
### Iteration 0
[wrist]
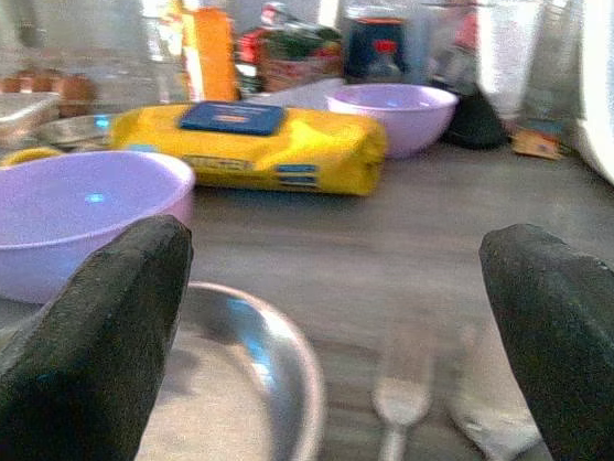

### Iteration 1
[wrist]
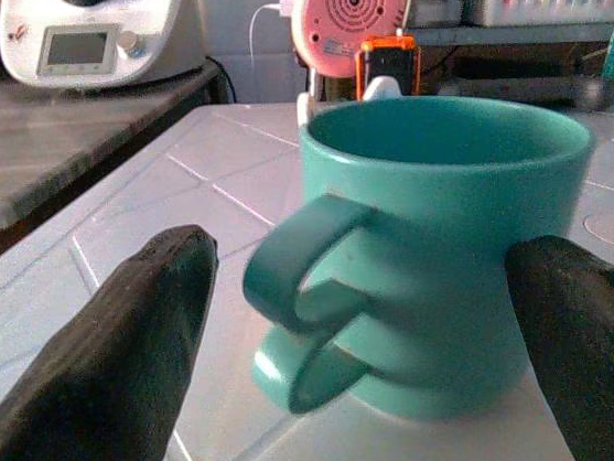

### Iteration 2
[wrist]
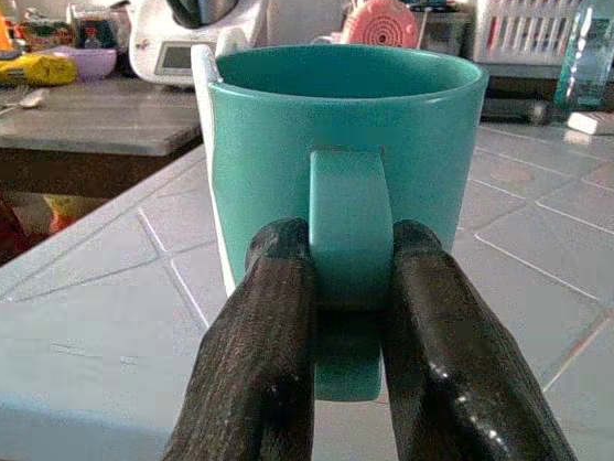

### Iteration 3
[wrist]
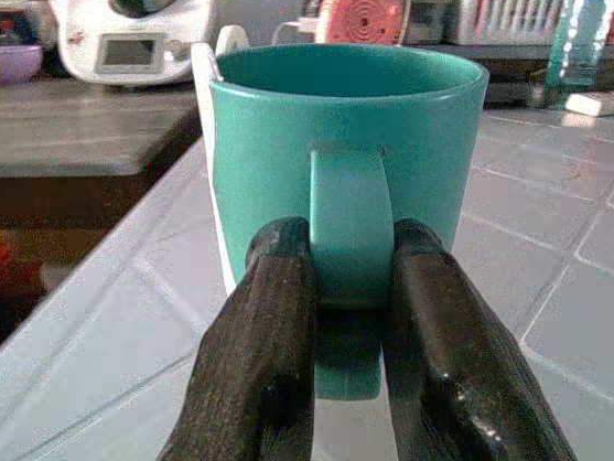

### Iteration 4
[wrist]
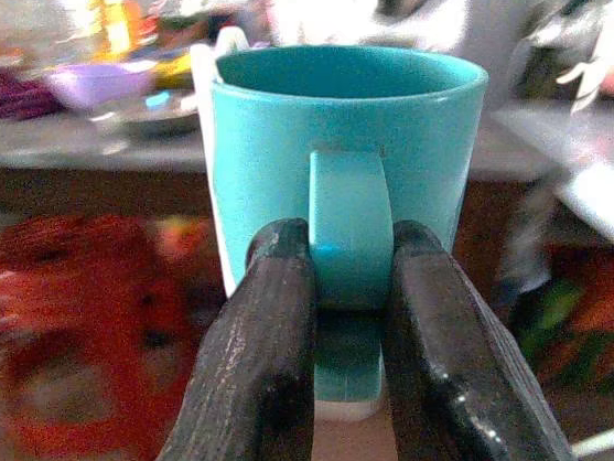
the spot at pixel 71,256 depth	0.843 meters
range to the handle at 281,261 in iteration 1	0.093 meters
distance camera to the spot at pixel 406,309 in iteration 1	0.116 meters
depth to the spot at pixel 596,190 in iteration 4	0.444 meters
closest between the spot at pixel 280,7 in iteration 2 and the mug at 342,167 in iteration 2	the mug at 342,167 in iteration 2
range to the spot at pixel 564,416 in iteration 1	0.077 meters
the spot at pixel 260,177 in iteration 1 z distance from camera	0.363 meters
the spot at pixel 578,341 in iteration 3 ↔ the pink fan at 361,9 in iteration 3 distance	0.606 meters
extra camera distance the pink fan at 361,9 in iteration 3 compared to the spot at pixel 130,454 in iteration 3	0.513 meters
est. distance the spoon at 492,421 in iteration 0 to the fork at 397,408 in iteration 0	0.037 meters
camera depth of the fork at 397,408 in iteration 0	0.186 meters
